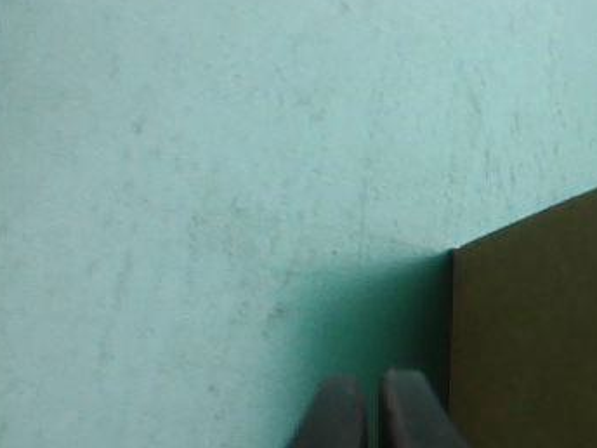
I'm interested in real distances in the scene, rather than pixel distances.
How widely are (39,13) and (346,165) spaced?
0.12 m

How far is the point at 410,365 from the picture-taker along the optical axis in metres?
0.33

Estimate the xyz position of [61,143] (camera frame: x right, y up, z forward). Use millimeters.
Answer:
(-75, 26, 281)

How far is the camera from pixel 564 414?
0.877ft

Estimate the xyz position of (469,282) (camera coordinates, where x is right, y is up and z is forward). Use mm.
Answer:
(69, -24, 343)

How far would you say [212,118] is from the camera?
12.35 inches

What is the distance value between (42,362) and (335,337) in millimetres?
105

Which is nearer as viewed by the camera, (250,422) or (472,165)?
(250,422)

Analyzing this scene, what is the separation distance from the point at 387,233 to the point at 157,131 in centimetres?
10.2

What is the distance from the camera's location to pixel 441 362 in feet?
1.12

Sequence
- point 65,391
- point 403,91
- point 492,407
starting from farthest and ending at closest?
point 403,91, point 492,407, point 65,391

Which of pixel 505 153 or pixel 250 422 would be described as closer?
pixel 250 422

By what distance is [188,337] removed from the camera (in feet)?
0.94

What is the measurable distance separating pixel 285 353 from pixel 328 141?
0.09 metres

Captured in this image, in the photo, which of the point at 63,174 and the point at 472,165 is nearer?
the point at 63,174

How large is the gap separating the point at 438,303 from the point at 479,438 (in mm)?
59

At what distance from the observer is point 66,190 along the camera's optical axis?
279 millimetres

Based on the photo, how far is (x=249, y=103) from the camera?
324 millimetres

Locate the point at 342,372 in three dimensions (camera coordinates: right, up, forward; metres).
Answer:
(0.016, -0.055, 0.316)

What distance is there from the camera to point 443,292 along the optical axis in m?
0.35

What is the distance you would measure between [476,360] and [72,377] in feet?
0.49

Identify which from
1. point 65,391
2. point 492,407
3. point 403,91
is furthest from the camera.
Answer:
point 403,91

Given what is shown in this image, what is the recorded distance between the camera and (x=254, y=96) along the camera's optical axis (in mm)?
326
